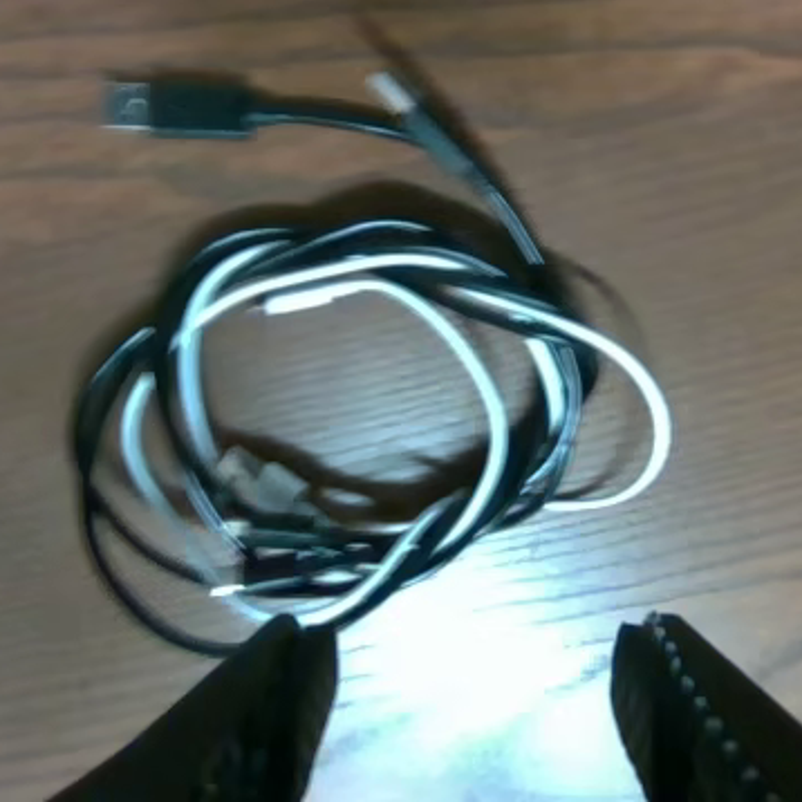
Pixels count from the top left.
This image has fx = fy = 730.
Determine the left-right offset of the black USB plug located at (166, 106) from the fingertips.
3.4 in to the left
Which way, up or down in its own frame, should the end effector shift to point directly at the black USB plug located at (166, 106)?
up
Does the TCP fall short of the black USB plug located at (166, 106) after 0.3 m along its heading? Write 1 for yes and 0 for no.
0
